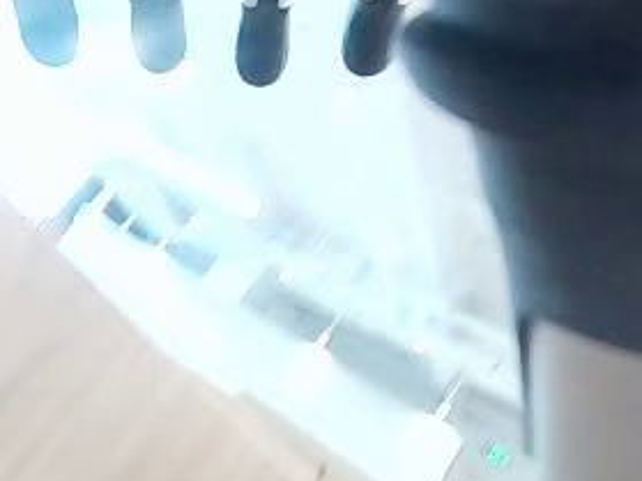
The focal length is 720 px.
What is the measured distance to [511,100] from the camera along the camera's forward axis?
0.211ft

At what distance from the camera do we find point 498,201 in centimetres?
7.5

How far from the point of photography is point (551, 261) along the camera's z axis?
0.244 feet

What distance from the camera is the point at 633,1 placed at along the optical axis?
0.183 ft

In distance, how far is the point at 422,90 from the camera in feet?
0.244

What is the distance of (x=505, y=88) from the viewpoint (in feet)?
0.210

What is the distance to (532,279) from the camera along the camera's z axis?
0.078m

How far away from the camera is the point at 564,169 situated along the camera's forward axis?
0.218 feet
